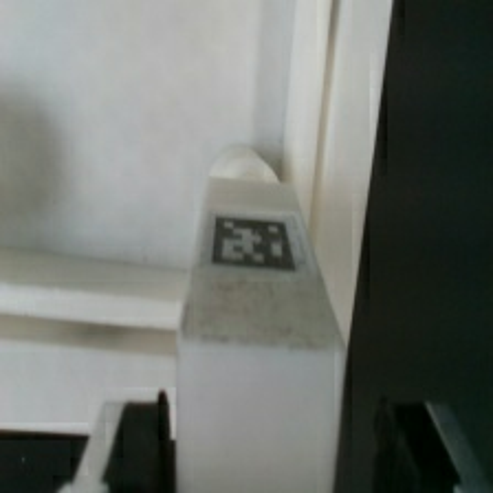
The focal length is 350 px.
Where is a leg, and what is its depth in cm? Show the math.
Location: (256, 331)
Opposite edges: (181, 321), (335, 321)
Span in pixels = 335 - 181 = 154 px
Real span ≈ 3.0 cm
Depth = focal length × real span / span in pixels = 350 × 3.0 / 154 = 6.8 cm
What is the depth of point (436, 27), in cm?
16.9
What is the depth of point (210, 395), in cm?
6.2
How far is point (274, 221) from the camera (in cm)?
9.9
